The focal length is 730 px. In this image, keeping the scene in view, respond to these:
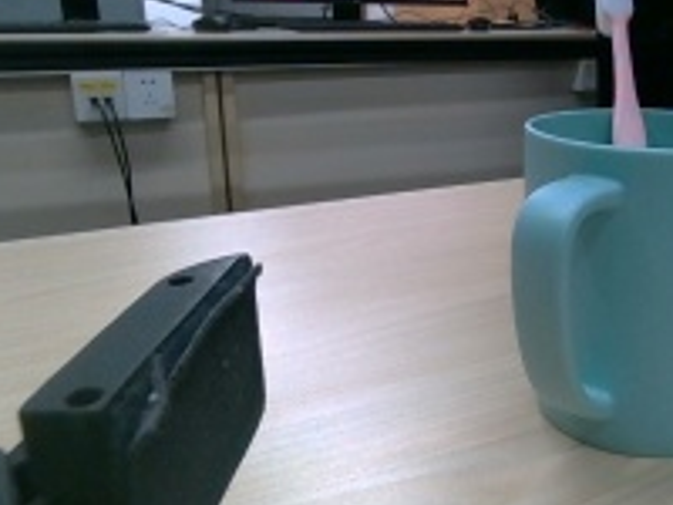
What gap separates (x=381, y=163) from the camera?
1.643 meters

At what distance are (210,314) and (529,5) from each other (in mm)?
2215

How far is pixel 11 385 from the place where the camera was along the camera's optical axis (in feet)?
0.990

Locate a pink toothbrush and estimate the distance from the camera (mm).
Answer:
(620, 55), 261 mm

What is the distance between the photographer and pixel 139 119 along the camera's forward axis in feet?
4.622

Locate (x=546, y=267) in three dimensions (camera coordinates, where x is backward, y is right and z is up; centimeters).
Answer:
(-17.6, 5.2, -0.4)

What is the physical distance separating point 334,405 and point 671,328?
12.4cm

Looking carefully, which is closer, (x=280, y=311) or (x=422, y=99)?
(x=280, y=311)

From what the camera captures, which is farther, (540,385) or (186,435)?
(540,385)

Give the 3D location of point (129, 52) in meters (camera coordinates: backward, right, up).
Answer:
(-1.097, -0.285, 0.284)

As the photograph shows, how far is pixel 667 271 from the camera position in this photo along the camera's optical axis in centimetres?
19.2

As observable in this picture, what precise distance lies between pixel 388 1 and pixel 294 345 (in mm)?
1642

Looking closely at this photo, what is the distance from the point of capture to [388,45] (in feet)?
3.977

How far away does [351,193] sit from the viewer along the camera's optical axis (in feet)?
5.375

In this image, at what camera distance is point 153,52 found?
110.5 centimetres

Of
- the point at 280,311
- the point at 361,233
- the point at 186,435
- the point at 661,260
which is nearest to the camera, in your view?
the point at 186,435

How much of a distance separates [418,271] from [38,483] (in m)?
0.338

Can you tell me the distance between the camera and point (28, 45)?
1.059 metres
